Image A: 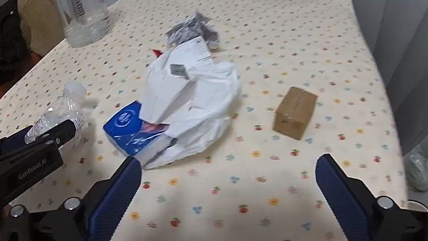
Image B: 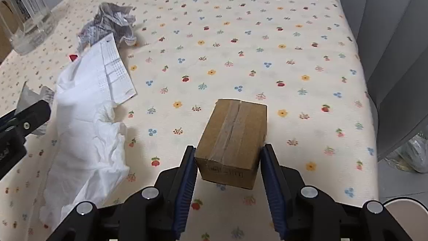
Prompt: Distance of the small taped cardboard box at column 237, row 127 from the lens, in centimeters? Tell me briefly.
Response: Approximately 12.3 centimetres.

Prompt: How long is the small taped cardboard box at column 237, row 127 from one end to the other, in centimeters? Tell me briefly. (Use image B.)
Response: Best guess, 5.0 centimetres.

